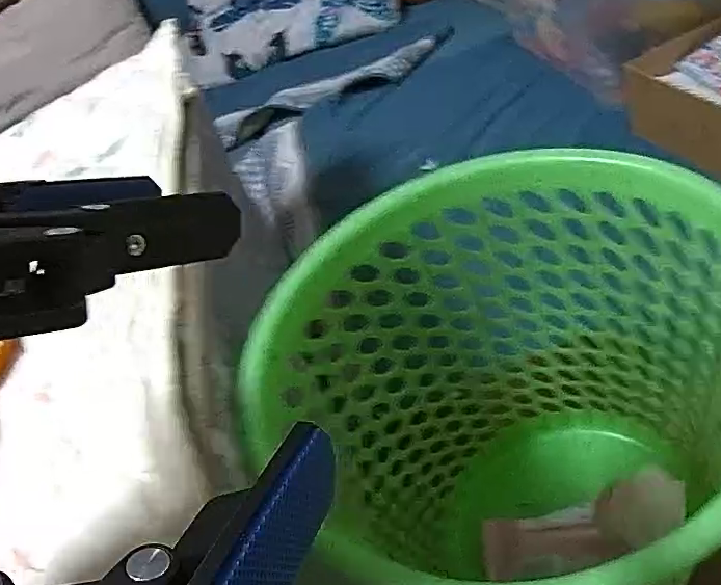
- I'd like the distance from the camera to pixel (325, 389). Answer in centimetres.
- The range from the camera to pixel (325, 389) is 36.5cm.
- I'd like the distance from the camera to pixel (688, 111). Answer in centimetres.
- The range from the camera to pixel (688, 111) is 67.1cm.
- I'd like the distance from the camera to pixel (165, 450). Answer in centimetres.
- The range from the camera to pixel (165, 450) is 25.3cm.
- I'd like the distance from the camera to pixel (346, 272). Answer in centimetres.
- The range from the camera to pixel (346, 272) is 37.2cm.
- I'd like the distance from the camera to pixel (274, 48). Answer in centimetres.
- The range from the camera to pixel (274, 48) is 147.2cm.
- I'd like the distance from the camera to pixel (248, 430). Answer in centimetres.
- The range from the camera to pixel (248, 430) is 28.8cm.
